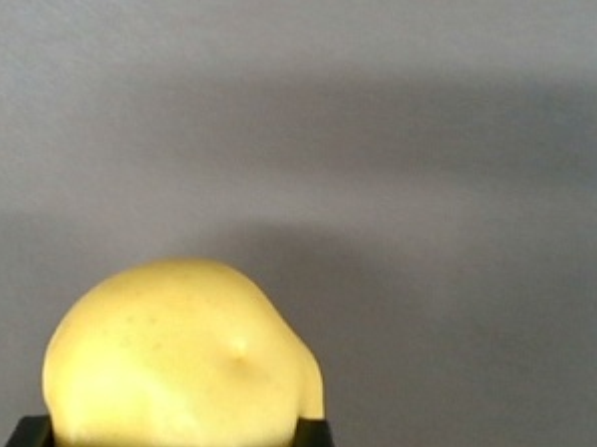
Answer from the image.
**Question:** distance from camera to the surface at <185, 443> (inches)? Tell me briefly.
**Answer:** The range from the camera to the surface at <185, 443> is 5.2 inches.

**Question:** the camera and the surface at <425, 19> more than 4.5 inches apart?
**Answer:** yep

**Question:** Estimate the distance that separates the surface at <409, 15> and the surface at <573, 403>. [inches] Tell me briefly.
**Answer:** The 3D distance between the surface at <409, 15> and the surface at <573, 403> comes to 4.8 inches.

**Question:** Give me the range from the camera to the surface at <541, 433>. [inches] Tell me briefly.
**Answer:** The surface at <541, 433> appears at a camera distance of 9.3 inches.

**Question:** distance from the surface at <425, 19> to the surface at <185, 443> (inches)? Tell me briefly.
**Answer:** Between the surface at <425, 19> and the surface at <185, 443>, the distance is 5.2 inches.

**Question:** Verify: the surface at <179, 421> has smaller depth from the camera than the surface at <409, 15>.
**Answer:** yep

